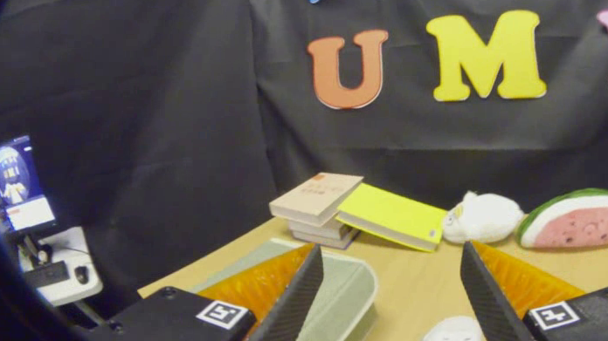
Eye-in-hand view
Does the camera see the spot at x=255, y=204 at a greater distance than the watermelon-slice cushion near x=579, y=219? Return a boolean.
Answer:
True
camera distance: the spot at x=203, y=51 less than the spot at x=490, y=185? Return a boolean.
Answer:
False
How far is the white plush toy near x=482, y=217 located from the watermelon-slice cushion near x=579, y=219 (millimeters)?
Answer:
My estimate is 223 mm.
